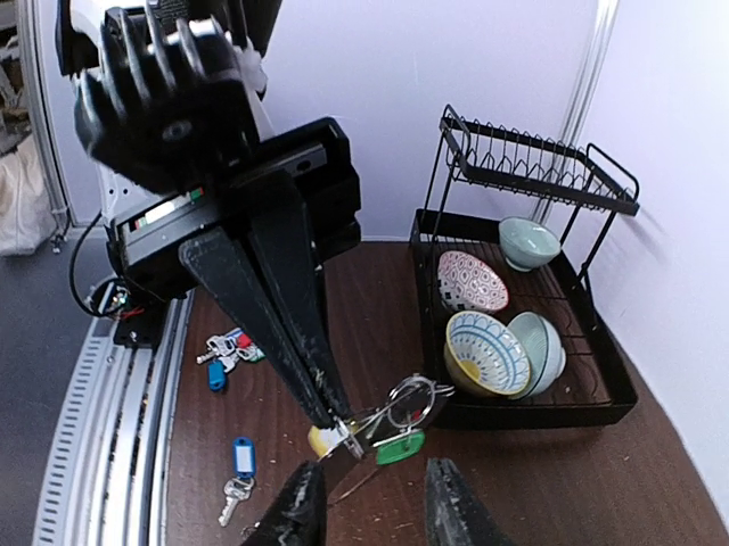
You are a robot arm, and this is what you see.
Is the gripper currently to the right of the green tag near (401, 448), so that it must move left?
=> no
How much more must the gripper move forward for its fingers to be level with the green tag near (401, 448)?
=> 4.0cm
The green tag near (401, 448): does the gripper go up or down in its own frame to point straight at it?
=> down
